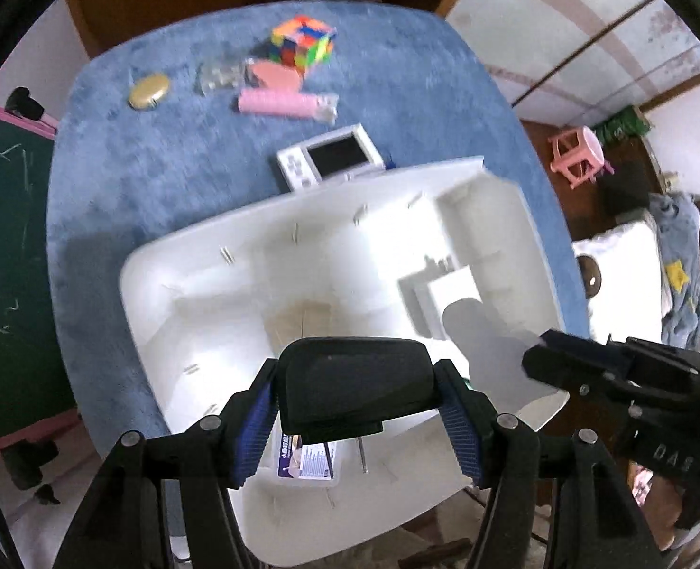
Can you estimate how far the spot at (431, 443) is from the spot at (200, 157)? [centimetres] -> 35.6cm
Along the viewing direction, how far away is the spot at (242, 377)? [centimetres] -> 22.5cm
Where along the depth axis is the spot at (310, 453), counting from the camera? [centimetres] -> 19.9cm
